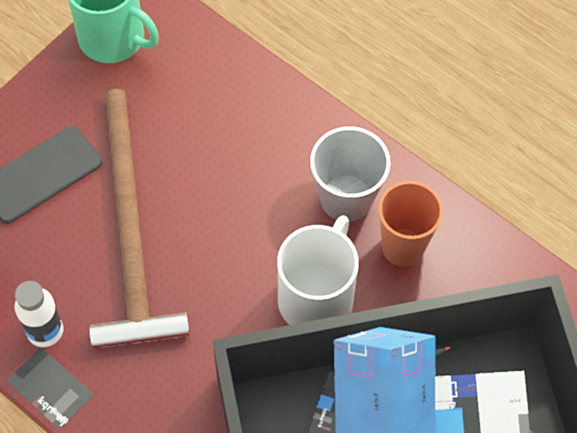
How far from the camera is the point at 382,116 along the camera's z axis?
2.589 meters

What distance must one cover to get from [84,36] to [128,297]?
34.6cm

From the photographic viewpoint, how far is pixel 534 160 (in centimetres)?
255.0

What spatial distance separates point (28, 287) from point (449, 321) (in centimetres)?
46.1

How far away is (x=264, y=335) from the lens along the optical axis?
4.668ft

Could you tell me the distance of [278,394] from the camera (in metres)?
1.516

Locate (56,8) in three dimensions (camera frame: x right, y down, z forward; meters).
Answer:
(-0.464, -0.415, 2.693)

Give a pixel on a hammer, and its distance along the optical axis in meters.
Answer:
(131, 246), 1.570 meters

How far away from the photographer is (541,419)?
1.506 metres

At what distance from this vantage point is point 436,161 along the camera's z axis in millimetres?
2548

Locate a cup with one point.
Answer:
(408,218)

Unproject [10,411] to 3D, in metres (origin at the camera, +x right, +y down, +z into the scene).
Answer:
(-0.481, 0.337, 2.329)

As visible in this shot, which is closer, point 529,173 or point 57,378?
point 57,378

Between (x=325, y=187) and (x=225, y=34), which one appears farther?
(x=225, y=34)

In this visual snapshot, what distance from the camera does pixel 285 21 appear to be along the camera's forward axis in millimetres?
2683

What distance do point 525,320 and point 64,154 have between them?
586mm

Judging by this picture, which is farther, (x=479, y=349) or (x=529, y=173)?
(x=529, y=173)

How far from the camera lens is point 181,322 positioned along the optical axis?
1.528 metres

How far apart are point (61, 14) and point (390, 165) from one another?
123.6 cm
